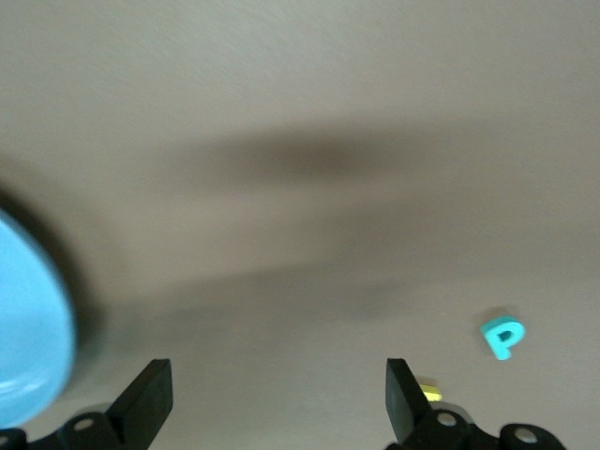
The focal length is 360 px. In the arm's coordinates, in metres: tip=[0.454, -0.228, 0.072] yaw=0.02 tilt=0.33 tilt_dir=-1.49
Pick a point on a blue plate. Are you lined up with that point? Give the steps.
Blue plate: at (36, 314)
Where the gripper would land: (284, 275)
Offset right in the picture ≈ -0.160 m
Offset up in the picture ≈ -0.018 m
Picture right, in the arm's axes = (cos(yaw), sin(yaw)) = (cos(0.02), sin(0.02)) = (1.000, 0.020)
Picture up, in the arm's axes = (-sin(yaw), cos(yaw)) = (-0.020, 1.000)
Move = offset right × picture right + offset up × picture up = -0.160 × (1.000, 0.020) + (-0.018) × (-0.020, 1.000) = (-0.160, -0.021) m
New position = tip + move = (0.454, -0.228) + (-0.160, -0.021) = (0.294, -0.249) m
Length of the move = √((-0.160)² + (-0.021)²) = 0.161 m
Lined up (within 0.02 m)? 0.161 ≥ 0.02, so no
